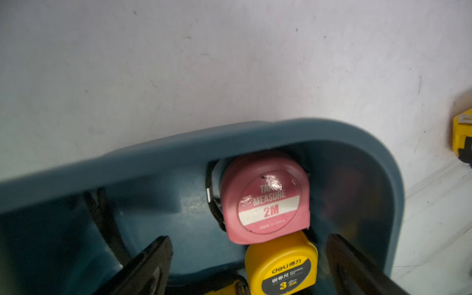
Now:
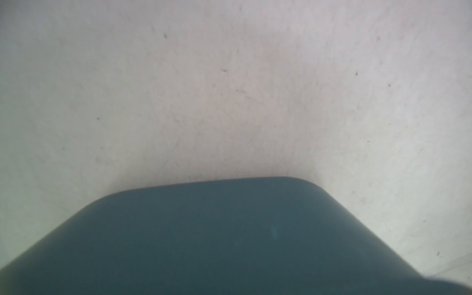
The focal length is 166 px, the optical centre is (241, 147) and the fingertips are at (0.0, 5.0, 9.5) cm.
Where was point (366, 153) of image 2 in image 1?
[318, 98]
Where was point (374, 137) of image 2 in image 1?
[322, 82]
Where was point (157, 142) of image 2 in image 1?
[141, 108]
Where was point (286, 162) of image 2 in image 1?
[254, 113]
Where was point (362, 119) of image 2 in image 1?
[309, 68]
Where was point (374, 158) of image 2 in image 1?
[326, 101]
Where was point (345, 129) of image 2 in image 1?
[297, 78]
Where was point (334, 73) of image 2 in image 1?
[278, 31]
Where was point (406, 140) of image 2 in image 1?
[349, 82]
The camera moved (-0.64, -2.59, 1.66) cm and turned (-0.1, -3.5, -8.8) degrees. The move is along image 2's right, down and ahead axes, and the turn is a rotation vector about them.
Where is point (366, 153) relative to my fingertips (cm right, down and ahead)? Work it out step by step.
In image 1: (318, 98)
Lens distortion: small, but non-square pixels can throw off triangulation
Depth ≈ 9.3 cm
Right of the camera = (x - centre x) × depth / focal length = (366 - 241) × 9.3 / 166 = 7.0 cm
Down from the camera = (y - centre y) × depth / focal length = (153 - 147) × 9.3 / 166 = 0.3 cm
Offset = (right, down, depth) - fingertips = (7.0, 0.3, 9.3) - (0.0, 5.0, 9.5) = (7.0, -4.7, -0.2) cm
Would the fingertips close on that exact spot? no
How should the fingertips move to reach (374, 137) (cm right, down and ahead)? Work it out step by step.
In image 1: (322, 82)
Lens distortion: small, but non-square pixels can throw off triangulation
Depth ≈ 9.0 cm
Right of the camera = (x - centre x) × depth / focal length = (374 - 241) × 9.0 / 166 = 7.2 cm
Down from the camera = (y - centre y) × depth / focal length = (137 - 147) × 9.0 / 166 = -0.5 cm
Offset = (right, down, depth) - fingertips = (7.2, -0.5, 9.0) - (0.0, 5.0, 9.5) = (7.2, -5.5, -0.5) cm
Would the fingertips close on that exact spot? no
